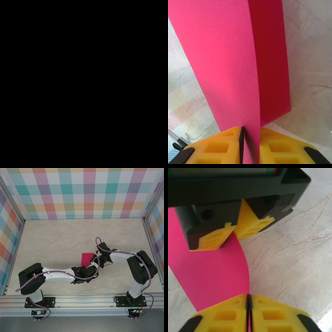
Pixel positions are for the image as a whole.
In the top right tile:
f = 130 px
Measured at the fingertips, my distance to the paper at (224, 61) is 5.1 cm.
